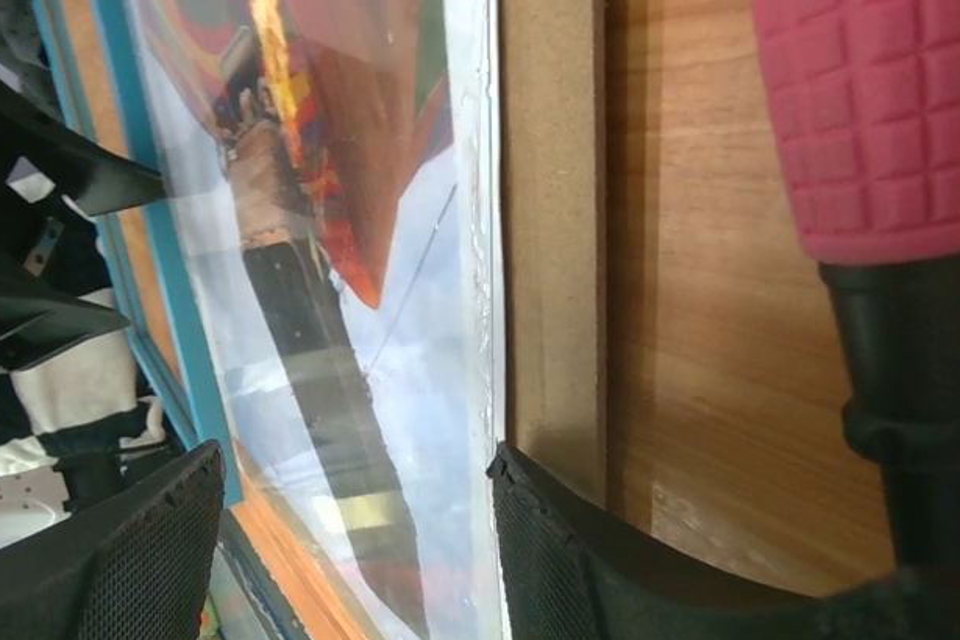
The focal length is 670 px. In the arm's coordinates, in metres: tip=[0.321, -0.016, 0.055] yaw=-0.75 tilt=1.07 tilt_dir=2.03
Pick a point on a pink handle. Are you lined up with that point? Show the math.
Pink handle: pixel (903, 75)
Going straight down, the gripper lands at: (473, 413)
Error right in the picture ≈ 0.075 m
Error up in the picture ≈ 0.086 m
Picture right, in the arm's axes = (cos(yaw), sin(yaw)) = (cos(-0.75), sin(-0.75)) = (0.732, -0.682)
Picture up, in the arm's axes = (-sin(yaw), cos(yaw)) = (0.682, 0.732)
Move = error right · picture right + error up · picture up = 0.075 · (0.732, -0.682) + 0.086 · (0.682, 0.732) = (0.114, 0.012) m
Target = tip + move = (0.321, -0.016) + (0.114, 0.012) = (0.435, -0.004) m
Length of the move = √(0.114² + 0.012²) = 0.115 m
Lined up (within 0.02 m)? 0.115 ≥ 0.02, so no
